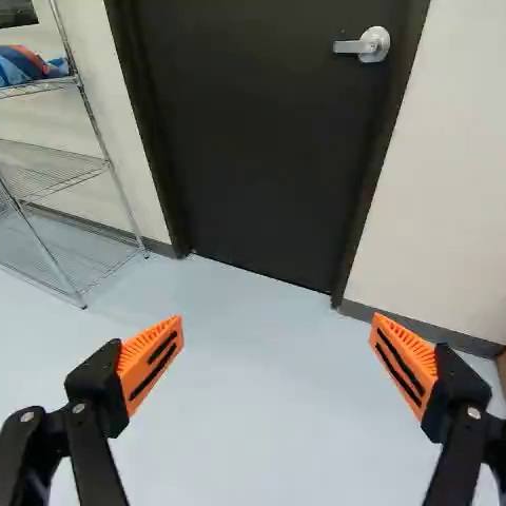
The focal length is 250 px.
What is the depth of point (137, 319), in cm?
110.0
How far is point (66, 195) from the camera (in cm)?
151.9
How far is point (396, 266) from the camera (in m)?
0.961
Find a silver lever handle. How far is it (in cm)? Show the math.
Pixel: (372, 47)
Edge pixels: (333, 44), (389, 44)
Span in pixels = 389 - 333 = 56 px
Real span ≈ 14.7 cm
Depth = focal length * real span / span in pixels = 250 * 14.7 / 56 = 65.6 cm
